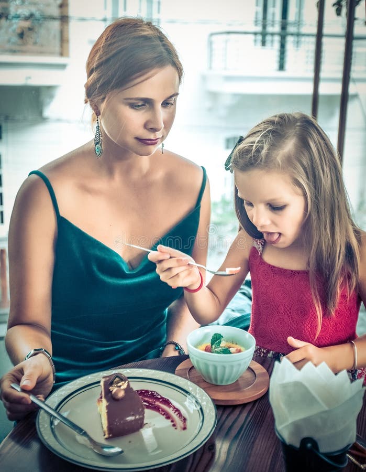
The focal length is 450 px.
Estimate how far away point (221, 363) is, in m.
0.903
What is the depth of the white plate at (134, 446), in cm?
79.6
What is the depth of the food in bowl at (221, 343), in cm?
98.0
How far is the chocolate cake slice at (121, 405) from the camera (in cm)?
80.2
